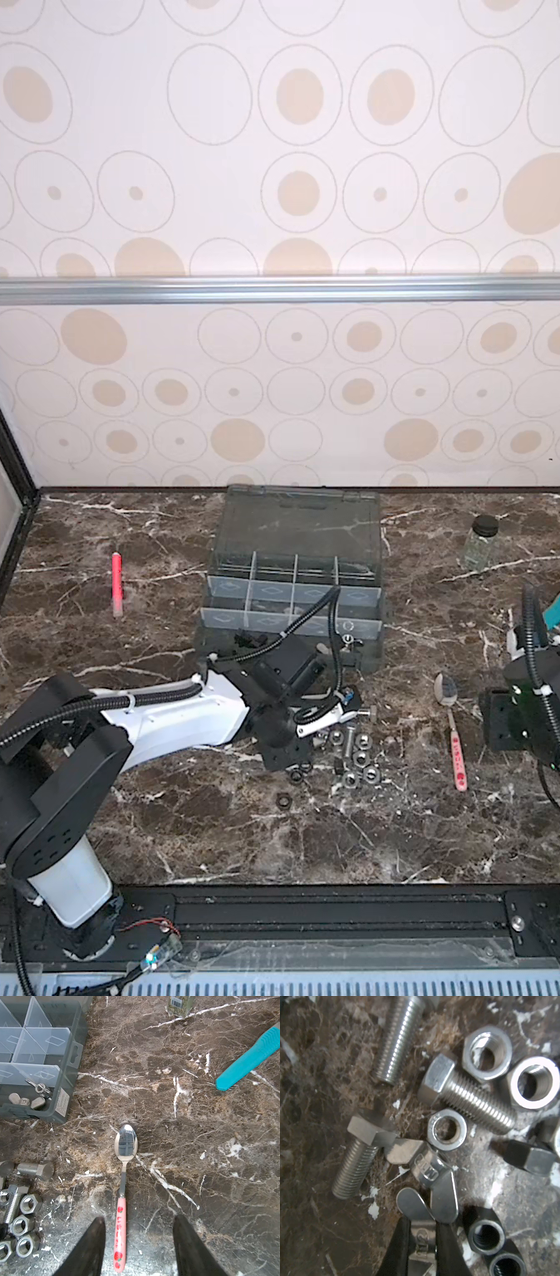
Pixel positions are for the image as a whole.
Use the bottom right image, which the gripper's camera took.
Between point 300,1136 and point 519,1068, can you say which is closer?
point 519,1068

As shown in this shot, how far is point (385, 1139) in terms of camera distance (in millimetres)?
81

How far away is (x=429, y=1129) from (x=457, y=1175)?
0.110 ft

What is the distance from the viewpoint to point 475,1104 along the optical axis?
0.075m

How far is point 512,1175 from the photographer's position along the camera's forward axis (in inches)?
3.67

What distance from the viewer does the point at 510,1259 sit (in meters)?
0.092

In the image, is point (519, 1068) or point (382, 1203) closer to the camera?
point (519, 1068)

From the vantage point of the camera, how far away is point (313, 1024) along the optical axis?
9.7cm

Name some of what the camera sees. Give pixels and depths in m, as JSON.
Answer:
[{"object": "silver wing nut", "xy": [410, 1205], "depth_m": 0.092}]

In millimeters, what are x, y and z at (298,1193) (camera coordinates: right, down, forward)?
(-85, 38, 112)

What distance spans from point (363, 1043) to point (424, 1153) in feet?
0.235

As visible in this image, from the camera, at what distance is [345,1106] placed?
10.1 centimetres

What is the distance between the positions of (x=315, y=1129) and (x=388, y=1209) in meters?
0.069

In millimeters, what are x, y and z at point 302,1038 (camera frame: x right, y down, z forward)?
(-73, -57, 99)

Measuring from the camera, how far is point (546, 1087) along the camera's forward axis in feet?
0.252

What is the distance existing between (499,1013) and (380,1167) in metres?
0.108

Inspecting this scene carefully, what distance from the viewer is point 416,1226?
0.088 metres
